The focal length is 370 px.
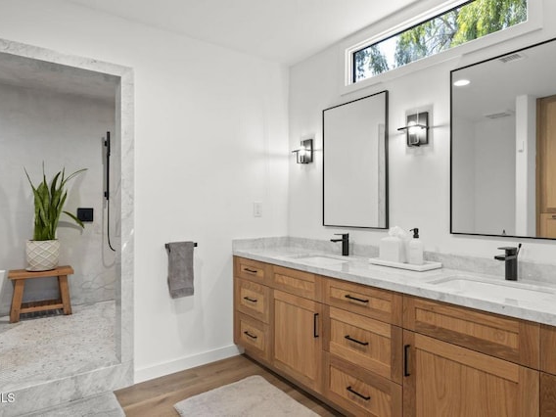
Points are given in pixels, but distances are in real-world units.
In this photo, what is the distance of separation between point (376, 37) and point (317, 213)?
1466 millimetres

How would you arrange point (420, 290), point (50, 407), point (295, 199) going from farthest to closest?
point (295, 199)
point (50, 407)
point (420, 290)

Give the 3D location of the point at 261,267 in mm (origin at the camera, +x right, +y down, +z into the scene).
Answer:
(-123, 456, 2845)

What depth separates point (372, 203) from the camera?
8.98 ft

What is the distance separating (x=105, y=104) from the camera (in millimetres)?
4365

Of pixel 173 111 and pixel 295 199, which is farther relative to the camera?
pixel 295 199

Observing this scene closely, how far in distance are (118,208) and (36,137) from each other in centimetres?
207

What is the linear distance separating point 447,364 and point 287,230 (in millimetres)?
2104

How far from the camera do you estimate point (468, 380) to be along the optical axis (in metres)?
1.53

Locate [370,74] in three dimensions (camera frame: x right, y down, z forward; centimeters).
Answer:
(72, -103, 283)

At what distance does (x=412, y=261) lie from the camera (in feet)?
7.33

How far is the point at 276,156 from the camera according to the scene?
3.46 meters

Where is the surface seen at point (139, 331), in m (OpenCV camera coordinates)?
(-1.01, 0.90, 2.72)

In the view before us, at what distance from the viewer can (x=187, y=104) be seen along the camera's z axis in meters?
2.96

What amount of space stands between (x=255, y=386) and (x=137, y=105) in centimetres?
219

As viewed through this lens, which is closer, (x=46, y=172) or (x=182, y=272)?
(x=182, y=272)

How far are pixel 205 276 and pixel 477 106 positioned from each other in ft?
7.55

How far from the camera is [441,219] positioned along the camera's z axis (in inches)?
90.3

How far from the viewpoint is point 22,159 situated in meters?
3.90

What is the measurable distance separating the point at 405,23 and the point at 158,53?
1817mm

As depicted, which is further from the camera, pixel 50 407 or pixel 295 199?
pixel 295 199

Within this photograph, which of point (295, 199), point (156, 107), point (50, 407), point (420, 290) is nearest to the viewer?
point (420, 290)

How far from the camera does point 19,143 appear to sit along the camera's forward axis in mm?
3887
